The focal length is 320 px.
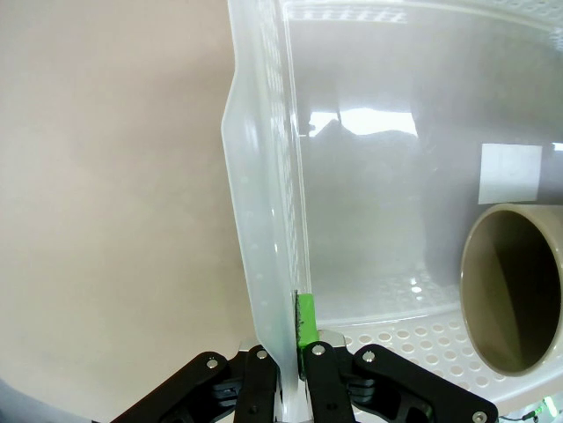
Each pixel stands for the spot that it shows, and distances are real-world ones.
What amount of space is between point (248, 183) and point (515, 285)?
0.607ft

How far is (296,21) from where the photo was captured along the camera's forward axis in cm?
13.5

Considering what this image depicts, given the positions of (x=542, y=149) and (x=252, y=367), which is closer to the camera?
(x=252, y=367)

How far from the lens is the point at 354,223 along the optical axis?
170 millimetres

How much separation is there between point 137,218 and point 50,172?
0.233 feet

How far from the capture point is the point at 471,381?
5.75 inches

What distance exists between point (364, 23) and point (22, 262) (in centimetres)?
28.6

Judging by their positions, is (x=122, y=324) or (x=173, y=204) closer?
(x=173, y=204)

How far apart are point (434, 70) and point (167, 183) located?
0.154 metres

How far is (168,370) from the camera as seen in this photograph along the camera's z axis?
0.712ft

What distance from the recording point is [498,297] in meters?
0.161

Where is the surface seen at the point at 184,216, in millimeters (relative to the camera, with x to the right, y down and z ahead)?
(-54, 0, 172)

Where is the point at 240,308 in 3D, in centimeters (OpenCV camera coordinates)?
(-2.5, 5.7, 19.1)

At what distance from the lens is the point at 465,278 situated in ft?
0.543

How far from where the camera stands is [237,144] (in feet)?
0.253

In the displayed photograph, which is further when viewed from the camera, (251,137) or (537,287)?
(537,287)

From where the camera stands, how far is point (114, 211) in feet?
0.567

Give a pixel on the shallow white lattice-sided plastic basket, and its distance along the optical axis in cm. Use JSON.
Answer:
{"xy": [263, 221], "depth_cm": 8.4}
